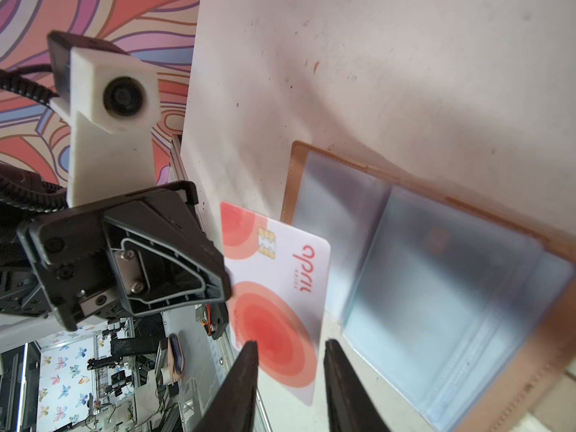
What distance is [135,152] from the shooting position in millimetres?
160

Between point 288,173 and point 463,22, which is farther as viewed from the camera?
point 288,173

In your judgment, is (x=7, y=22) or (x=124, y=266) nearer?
(x=124, y=266)

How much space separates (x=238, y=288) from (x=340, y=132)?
11.2 cm

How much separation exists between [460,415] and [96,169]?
0.23 m

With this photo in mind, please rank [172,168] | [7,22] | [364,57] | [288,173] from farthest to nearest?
[172,168], [7,22], [288,173], [364,57]

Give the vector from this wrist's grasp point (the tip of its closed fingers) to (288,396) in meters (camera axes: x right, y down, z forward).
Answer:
(0.000, 0.115, 0.142)

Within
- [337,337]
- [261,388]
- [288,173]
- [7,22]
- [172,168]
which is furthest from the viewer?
[172,168]

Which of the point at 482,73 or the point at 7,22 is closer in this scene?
the point at 482,73

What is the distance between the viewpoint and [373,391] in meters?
0.16

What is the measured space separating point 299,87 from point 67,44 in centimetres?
13.9

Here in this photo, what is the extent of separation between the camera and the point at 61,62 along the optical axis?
12.6 centimetres

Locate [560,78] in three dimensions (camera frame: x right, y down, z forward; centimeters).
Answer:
(9.4, -4.4, 8.3)

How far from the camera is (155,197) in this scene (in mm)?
157

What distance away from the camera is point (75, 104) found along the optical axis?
0.13 meters

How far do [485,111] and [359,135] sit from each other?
6.3cm

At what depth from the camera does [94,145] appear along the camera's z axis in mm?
141

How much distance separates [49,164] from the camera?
483 mm

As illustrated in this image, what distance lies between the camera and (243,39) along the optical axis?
0.26 m

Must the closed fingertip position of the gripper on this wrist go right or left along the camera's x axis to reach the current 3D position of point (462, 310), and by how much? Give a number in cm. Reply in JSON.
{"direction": "right", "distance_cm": 7.6}

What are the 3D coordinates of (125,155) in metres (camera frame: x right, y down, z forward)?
(-0.104, -0.036, 0.156)

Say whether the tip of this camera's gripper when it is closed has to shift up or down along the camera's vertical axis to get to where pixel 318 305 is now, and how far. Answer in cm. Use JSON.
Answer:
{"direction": "up", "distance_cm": 1.8}

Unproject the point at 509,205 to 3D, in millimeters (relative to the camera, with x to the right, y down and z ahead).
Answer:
(88, -4, 95)

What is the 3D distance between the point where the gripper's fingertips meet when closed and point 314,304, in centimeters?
2.1

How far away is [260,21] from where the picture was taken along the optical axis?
23.2 centimetres

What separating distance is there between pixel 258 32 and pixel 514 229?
0.830 ft

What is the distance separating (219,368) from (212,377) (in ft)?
0.18
